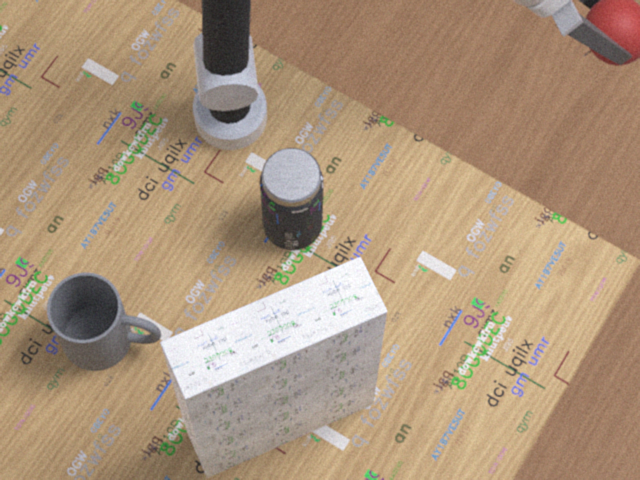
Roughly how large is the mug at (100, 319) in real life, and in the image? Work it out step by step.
True size ≈ 7.8 cm
Edge pixels: (66, 355), (120, 299)
Size in the image = sqrt((120 - 66)^2 + (355 - 299)^2) = 78 px
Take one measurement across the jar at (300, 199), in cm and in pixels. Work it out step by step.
True size ≈ 6.1 cm
Edge pixels: (261, 199), (322, 199)
Size in the image = 322 - 261 = 61 px
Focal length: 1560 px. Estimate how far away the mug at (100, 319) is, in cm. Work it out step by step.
Depth = focal length * true size / size in the image = 1560 * 7.8 / 78 = 156.0 cm
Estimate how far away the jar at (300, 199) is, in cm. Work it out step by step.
Depth = focal length * true size / size in the image = 1560 * 6.1 / 61 = 156.0 cm
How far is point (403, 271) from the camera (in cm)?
165.3
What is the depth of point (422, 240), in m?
1.67
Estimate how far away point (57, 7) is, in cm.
176.3
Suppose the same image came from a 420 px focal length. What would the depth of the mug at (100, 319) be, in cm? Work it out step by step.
Depth = focal length * true size / size in the image = 420 * 7.8 / 78 = 42.0 cm
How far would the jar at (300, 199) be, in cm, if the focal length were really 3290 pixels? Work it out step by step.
Depth = focal length * true size / size in the image = 3290 * 6.1 / 61 = 329.0 cm
